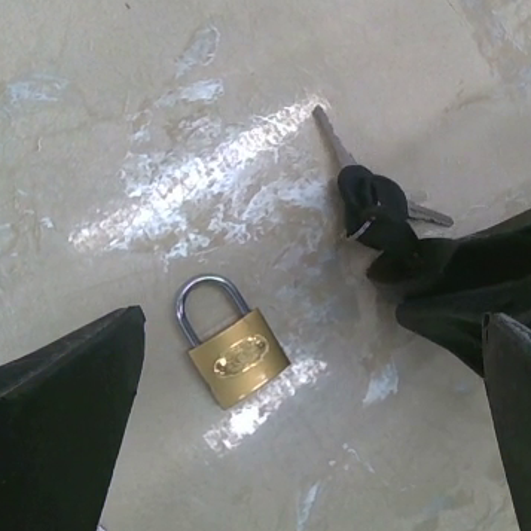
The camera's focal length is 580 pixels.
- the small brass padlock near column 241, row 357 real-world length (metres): 0.057
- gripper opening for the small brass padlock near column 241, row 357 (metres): 0.036
